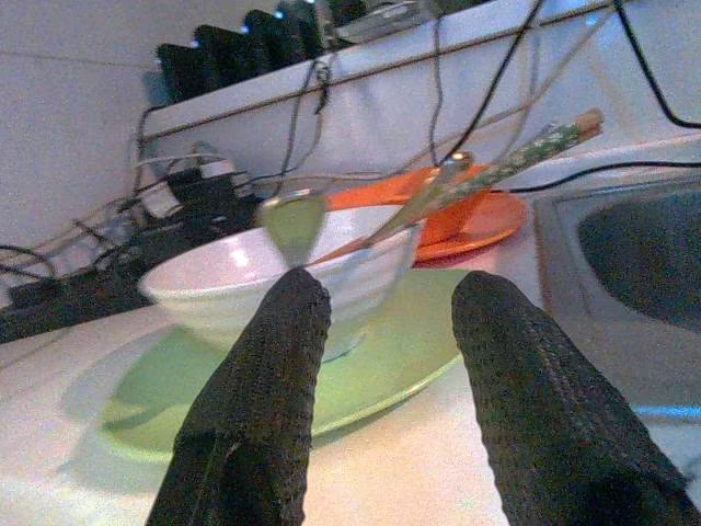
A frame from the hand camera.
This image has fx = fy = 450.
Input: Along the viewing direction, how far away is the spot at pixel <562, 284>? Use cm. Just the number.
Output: 28.9
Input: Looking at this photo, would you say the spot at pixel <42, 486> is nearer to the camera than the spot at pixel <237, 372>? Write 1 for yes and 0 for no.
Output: 0
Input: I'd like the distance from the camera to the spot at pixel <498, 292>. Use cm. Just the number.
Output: 8.6
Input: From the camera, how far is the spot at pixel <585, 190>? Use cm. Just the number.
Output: 50.8
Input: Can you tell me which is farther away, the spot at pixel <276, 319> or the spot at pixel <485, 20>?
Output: spot at pixel <485, 20>
